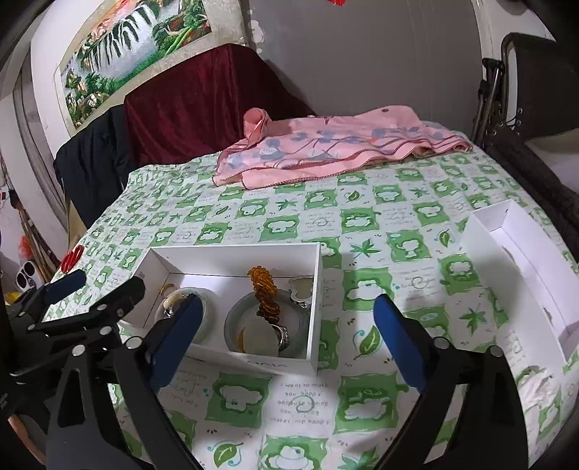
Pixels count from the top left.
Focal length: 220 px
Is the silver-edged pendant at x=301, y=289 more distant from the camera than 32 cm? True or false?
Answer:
False
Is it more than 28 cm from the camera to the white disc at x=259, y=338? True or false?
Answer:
False
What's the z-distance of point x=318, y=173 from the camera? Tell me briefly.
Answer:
Somewhere near 33.9 cm.
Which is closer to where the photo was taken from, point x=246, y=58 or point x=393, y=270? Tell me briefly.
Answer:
Looks like point x=393, y=270.
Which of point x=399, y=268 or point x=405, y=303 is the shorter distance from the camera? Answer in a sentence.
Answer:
Point x=405, y=303 is nearer the lens.
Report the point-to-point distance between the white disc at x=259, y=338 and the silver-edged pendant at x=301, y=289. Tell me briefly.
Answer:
approx 5.8 cm
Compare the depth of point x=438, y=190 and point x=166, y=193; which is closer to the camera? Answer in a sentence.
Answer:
Point x=438, y=190 is closest.
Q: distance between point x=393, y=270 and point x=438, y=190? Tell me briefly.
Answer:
Best guess: 17.2 cm.
